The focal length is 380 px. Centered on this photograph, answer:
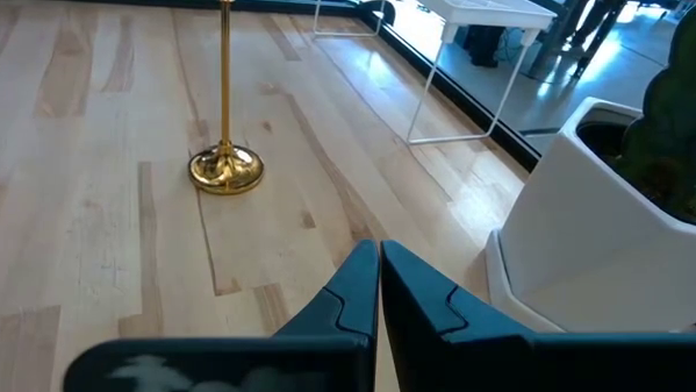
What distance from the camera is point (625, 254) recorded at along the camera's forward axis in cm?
19.5

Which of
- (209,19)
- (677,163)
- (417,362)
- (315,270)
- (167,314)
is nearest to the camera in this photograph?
(417,362)

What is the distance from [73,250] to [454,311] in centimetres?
28.3

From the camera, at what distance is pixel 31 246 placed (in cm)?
25.5

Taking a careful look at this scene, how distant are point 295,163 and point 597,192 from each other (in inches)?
10.08

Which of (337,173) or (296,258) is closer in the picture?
(296,258)

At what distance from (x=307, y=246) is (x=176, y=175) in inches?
5.34

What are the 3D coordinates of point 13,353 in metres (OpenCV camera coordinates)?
(-0.183, 0.086, 0.206)

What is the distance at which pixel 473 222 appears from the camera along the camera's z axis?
35.6 cm

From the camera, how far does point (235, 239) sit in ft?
0.96

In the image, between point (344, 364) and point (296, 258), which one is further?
point (296, 258)

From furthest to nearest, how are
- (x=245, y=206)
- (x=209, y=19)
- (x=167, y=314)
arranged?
(x=209, y=19) → (x=245, y=206) → (x=167, y=314)

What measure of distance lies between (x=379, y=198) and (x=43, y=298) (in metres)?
0.26

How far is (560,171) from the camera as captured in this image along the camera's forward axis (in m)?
0.22

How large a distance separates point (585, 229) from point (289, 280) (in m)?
0.19

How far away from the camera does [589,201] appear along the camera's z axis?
0.21m

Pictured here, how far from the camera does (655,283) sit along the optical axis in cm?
19.1

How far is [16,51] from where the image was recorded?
1.423ft

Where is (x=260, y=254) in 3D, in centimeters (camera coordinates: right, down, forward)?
(-6.6, 4.4, 28.5)

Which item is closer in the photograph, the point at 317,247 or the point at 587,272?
the point at 587,272

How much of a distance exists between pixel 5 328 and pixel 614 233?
0.34 meters

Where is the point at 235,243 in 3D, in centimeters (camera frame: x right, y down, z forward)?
(-8.6, 3.6, 28.8)

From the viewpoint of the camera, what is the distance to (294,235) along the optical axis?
0.30 m
